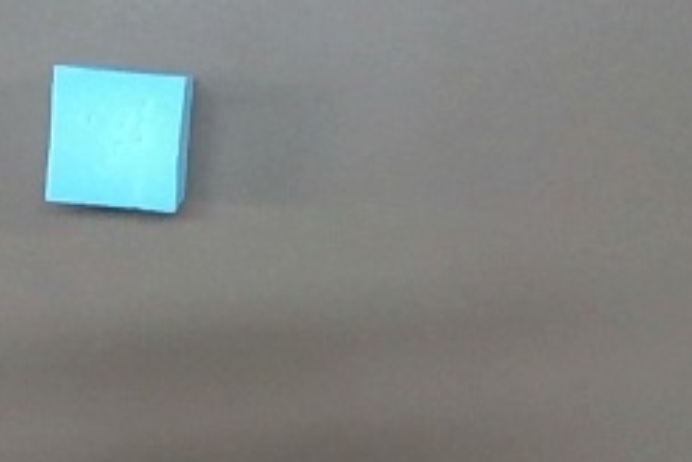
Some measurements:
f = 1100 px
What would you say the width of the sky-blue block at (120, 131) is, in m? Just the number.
0.060
